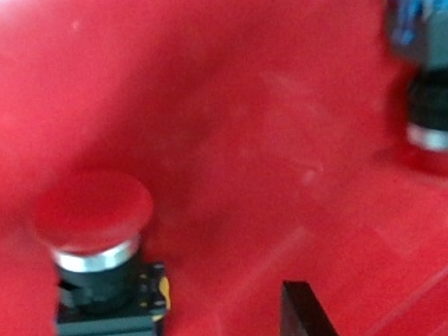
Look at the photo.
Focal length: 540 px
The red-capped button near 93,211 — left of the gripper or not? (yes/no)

Yes

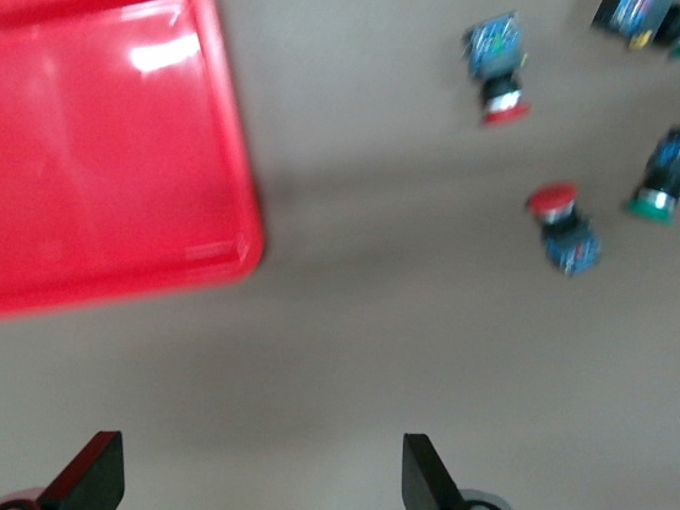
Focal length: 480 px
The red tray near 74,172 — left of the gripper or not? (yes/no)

Yes

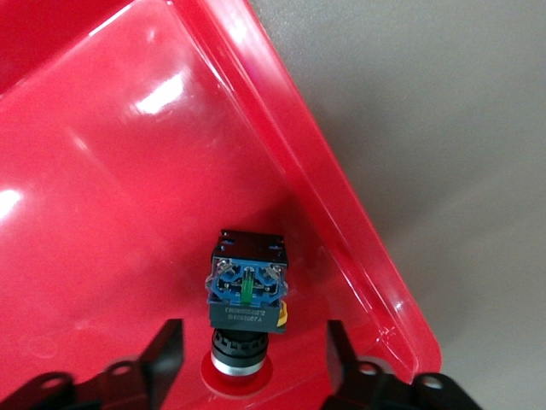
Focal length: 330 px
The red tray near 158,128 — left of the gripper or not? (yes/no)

Yes

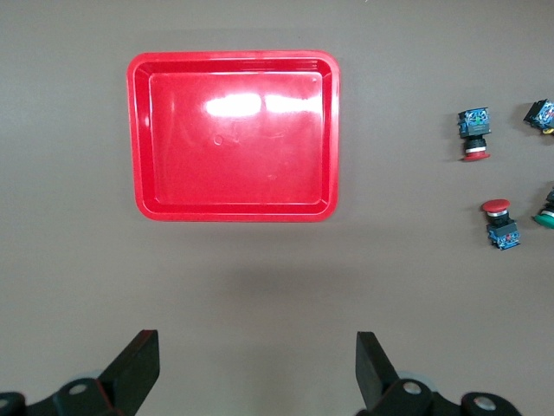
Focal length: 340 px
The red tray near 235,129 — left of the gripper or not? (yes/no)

Yes

